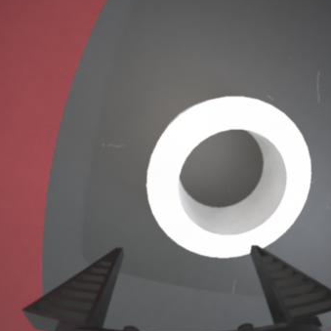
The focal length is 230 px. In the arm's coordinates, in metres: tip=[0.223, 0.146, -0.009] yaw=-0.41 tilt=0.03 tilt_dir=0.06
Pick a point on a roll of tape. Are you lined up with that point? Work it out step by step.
Roll of tape: at (248, 214)
Where the gripper would land: (184, 221)
Gap right in the picture: about 0.053 m
Gap up in the picture: about -0.009 m, after correcting for the viewing angle (in raw pixels, the point is above the landing spot)
Picture right, in the arm's axes = (cos(yaw), sin(yaw)) = (cos(-0.41), sin(-0.41)) = (0.917, -0.399)
Picture up, in the arm's axes = (-sin(yaw), cos(yaw)) = (0.399, 0.917)
Move = gap right * picture right + gap up * picture up = 0.053 * (0.917, -0.399) + (-0.009) * (0.399, 0.917) = (0.045, -0.029) m
Target = tip + move = (0.223, 0.146) + (0.045, -0.029) = (0.268, 0.117) m
Distance to move = sqrt(0.045^2 + (-0.029)^2) = 0.054 m
Lined up (within 0.02 m)? 0.054 >= 0.02, so no
